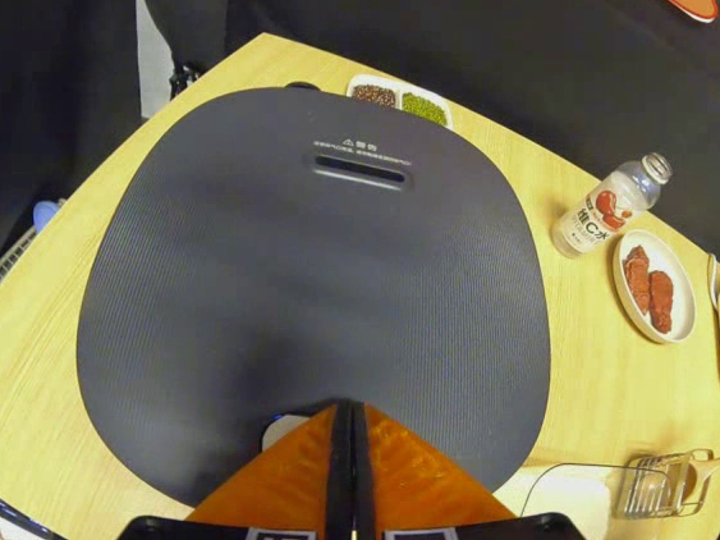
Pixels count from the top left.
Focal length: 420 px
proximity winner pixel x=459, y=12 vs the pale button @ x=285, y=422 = The pale button @ x=285, y=422.
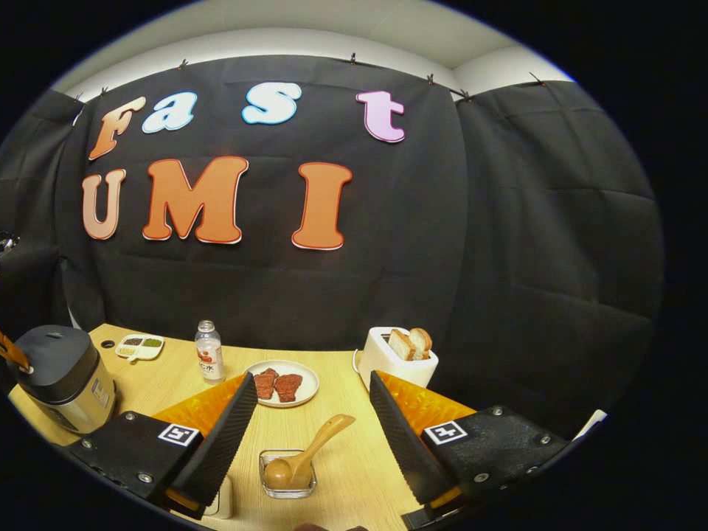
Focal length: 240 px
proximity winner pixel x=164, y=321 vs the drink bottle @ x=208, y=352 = The drink bottle @ x=208, y=352.
